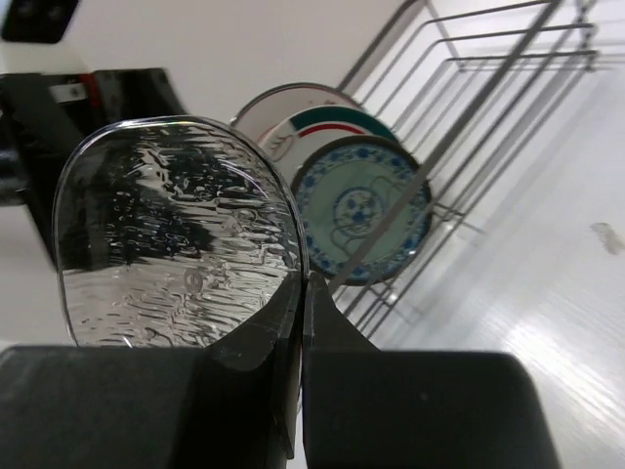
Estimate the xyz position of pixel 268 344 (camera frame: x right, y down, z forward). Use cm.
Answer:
(-1.1, 2.3, 7.8)

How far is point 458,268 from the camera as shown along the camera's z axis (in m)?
0.358

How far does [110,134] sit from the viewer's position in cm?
17.5

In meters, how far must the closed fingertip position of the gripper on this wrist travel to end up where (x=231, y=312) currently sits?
0.046

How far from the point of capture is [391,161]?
15.05 inches

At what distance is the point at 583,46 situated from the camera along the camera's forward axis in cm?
38.9

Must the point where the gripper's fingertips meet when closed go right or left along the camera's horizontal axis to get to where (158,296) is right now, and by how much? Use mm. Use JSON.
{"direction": "left", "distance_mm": 73}

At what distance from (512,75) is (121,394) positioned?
515mm

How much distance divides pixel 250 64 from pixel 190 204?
574mm

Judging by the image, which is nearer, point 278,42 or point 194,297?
point 194,297

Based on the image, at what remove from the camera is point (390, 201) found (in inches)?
15.43

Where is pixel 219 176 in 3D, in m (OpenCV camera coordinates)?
(-0.044, -0.024, 0.166)

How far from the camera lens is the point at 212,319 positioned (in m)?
0.177

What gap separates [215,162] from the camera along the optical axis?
16.5cm

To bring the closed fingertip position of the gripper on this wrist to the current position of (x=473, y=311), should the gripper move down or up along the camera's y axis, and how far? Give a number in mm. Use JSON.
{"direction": "down", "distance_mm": 48}

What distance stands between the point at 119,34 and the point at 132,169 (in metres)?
0.540

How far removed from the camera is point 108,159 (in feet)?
0.586

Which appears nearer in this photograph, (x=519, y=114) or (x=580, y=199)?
(x=580, y=199)

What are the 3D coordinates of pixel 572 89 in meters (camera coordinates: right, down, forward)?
(0.247, -0.140, 0.372)

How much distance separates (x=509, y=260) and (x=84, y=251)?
1.016ft

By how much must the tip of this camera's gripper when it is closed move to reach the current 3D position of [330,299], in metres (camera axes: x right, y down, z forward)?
(0.009, 0.000, -0.038)

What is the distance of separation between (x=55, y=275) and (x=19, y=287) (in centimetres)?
5.9

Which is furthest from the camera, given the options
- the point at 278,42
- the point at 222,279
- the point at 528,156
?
the point at 278,42

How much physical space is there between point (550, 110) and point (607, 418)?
283mm

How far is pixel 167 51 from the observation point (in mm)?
616

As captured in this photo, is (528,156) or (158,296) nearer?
(158,296)

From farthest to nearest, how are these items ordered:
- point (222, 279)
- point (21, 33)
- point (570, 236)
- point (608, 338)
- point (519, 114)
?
point (519, 114), point (570, 236), point (608, 338), point (21, 33), point (222, 279)
